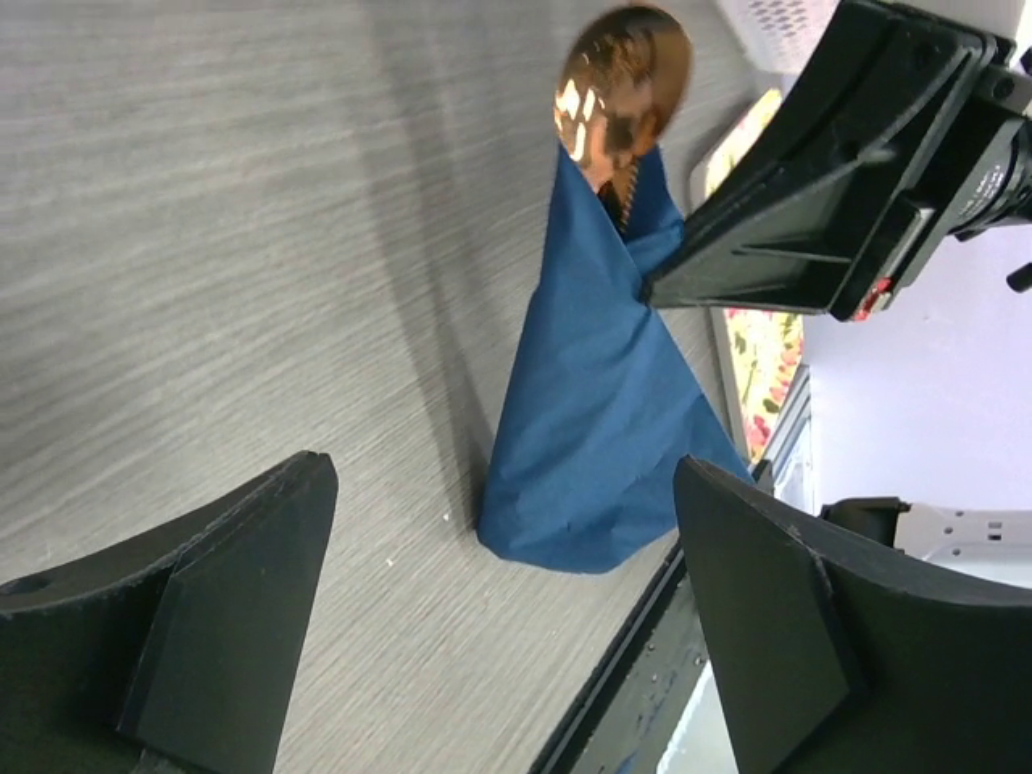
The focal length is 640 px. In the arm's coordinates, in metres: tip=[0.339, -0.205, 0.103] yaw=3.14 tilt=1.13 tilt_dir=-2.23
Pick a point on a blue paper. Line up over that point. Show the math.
Blue paper: pixel (603, 411)
Going straight down, the gripper lands at: (275, 432)
Offset right in the picture ≈ 0.105 m
Offset up in the picture ≈ 0.001 m
Picture right, in the arm's axes = (cos(yaw), sin(yaw)) = (cos(3.14), sin(3.14)) = (-1.000, 0.002)
Picture up, in the arm's axes = (-sin(yaw), cos(yaw)) = (-0.002, -1.000)
Move = offset right * picture right + offset up * picture up = 0.105 * (-1.000, 0.002) + 0.001 * (-0.002, -1.000) = (-0.105, -0.001) m
Goal = tip + move = (0.339, -0.205) + (-0.105, -0.001) = (0.234, -0.206) m
Length of the move = sqrt((-0.105)^2 + (-0.001)^2) = 0.105 m
Lined up to begin with (within 0.02 m)? 0.105 >= 0.02, so no
